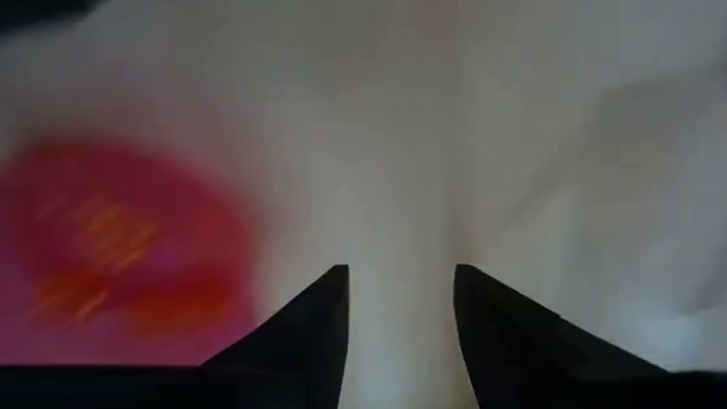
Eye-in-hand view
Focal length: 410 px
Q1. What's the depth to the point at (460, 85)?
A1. 0.139 m

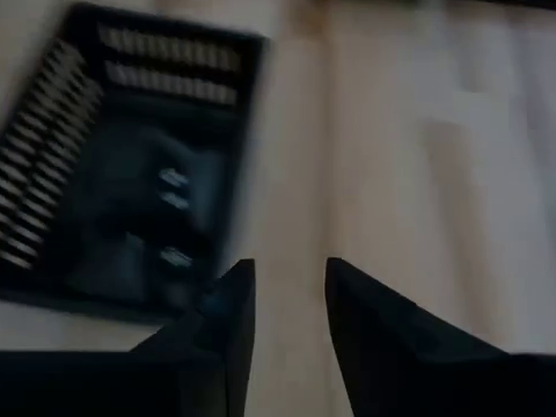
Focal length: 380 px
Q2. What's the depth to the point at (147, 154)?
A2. 0.213 m

